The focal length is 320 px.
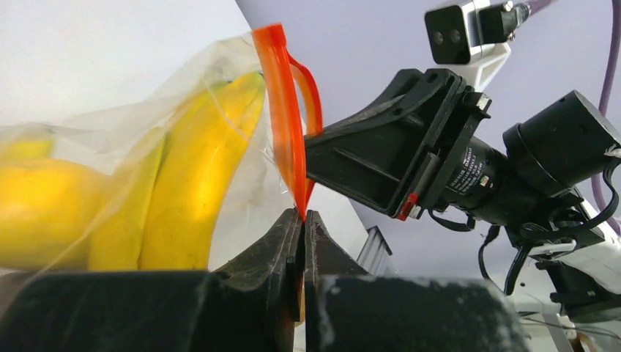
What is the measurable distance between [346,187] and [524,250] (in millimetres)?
180

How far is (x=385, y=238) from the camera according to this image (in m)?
0.888

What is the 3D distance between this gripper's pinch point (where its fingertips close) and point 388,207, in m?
0.081

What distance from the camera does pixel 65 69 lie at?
36.4cm

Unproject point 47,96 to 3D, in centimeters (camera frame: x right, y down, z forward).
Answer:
(-28.7, -8.9, 33.7)

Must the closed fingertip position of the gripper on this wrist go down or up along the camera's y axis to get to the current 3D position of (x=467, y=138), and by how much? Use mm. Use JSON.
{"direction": "up", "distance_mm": 43}

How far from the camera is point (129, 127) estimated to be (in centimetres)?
39.0

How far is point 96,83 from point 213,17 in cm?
34.2

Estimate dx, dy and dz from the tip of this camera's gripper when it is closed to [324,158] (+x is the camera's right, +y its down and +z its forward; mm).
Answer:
(11, -30, 53)

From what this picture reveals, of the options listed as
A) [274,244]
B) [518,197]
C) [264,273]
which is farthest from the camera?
[518,197]

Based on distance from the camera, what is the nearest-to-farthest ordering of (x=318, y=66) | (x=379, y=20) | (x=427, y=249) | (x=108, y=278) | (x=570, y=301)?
(x=108, y=278) → (x=570, y=301) → (x=379, y=20) → (x=318, y=66) → (x=427, y=249)

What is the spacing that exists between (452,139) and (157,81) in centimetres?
43.2

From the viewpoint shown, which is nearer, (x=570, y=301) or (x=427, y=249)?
(x=570, y=301)

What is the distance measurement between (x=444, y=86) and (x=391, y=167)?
6.0 cm

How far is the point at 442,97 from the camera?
198 millimetres

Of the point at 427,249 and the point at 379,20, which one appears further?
the point at 427,249

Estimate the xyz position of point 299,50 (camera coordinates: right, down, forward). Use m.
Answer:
(-0.036, -0.307, 0.755)

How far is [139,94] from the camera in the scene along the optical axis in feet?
1.420

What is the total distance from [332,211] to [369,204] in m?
0.515

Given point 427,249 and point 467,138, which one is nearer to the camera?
point 467,138

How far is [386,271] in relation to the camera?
2.680 feet

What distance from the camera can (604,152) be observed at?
0.648ft

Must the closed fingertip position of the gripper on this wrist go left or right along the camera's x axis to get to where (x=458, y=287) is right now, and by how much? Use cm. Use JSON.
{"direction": "right", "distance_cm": 2.0}

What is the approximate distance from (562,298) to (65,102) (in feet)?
2.170

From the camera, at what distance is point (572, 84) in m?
0.578

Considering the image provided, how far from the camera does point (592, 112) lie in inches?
7.86

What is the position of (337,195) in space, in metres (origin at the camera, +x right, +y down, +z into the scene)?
(0.054, 0.038, 0.774)
